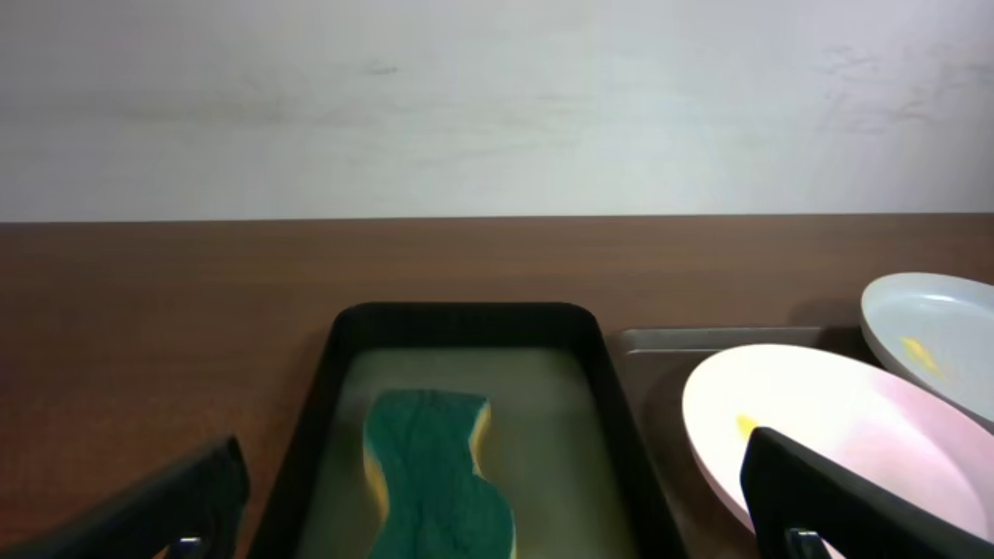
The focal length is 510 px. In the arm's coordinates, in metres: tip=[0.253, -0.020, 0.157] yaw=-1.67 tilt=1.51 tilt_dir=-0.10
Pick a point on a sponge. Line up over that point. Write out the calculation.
Sponge: pixel (443, 506)
Where the gripper would land: below the picture
Gap right in the picture ≈ -0.020 m
Gap up in the picture ≈ 0.089 m
Picture right, in the arm's axes = (cos(yaw), sin(yaw)) = (cos(-1.67), sin(-1.67)) = (-0.099, -0.995)
Picture up, in the arm's axes = (-sin(yaw), cos(yaw)) = (0.995, -0.099)
Move = gap right · picture right + gap up · picture up = -0.020 · (-0.099, -0.995) + 0.089 · (0.995, -0.099) = (0.091, 0.011) m
Goal = tip + move = (0.253, -0.020) + (0.091, 0.011) = (0.344, -0.009) m
Distance to move = √(0.091² + 0.011²) = 0.092 m
Lined up already (within 0.02 m)? 0.092 ≥ 0.02, so no
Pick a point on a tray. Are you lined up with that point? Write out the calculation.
Tray: pixel (516, 351)
Where the gripper would land: below the picture
Gap right in the picture ≈ 0.021 m
Gap up in the picture ≈ 0.245 m
Picture right, in the arm's axes = (cos(yaw), sin(yaw)) = (cos(-1.67), sin(-1.67)) = (-0.099, -0.995)
Picture up, in the arm's axes = (-sin(yaw), cos(yaw)) = (0.995, -0.099)
Move = gap right · picture right + gap up · picture up = 0.021 · (-0.099, -0.995) + 0.245 · (0.995, -0.099) = (0.242, -0.045) m
Goal = tip + move = (0.253, -0.020) + (0.242, -0.045) = (0.495, -0.065) m
Distance to move = √(0.242² + (-0.045)²) = 0.246 m
Lined up (within 0.02 m)? 0.246 ≥ 0.02, so no
